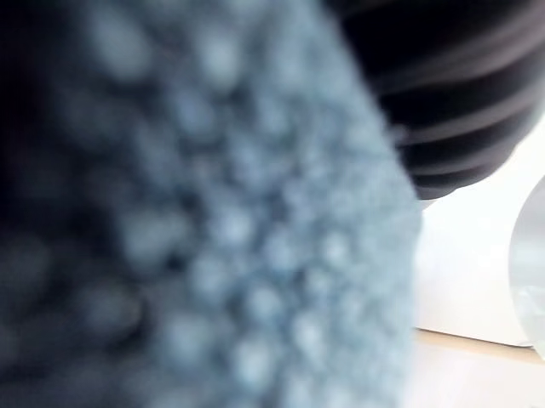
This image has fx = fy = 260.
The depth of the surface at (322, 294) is 6.3 cm.
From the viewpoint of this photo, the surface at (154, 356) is 7.5 cm away.
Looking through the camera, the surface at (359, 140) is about 6.6 cm away.
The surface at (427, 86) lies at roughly 6.2 cm from the camera.
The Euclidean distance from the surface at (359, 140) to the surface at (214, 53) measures 4.9 cm.
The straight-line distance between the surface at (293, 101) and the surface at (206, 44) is 3.0 cm.
